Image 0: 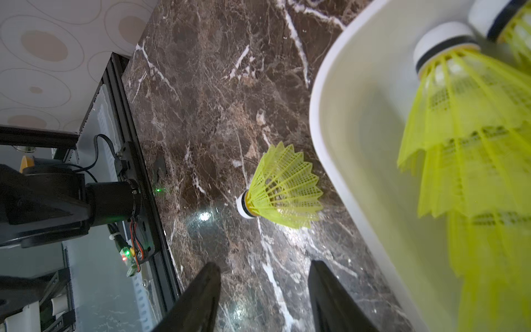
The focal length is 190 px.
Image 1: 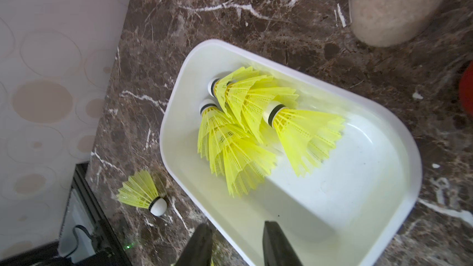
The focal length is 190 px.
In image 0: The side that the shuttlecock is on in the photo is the right.
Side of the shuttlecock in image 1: left.
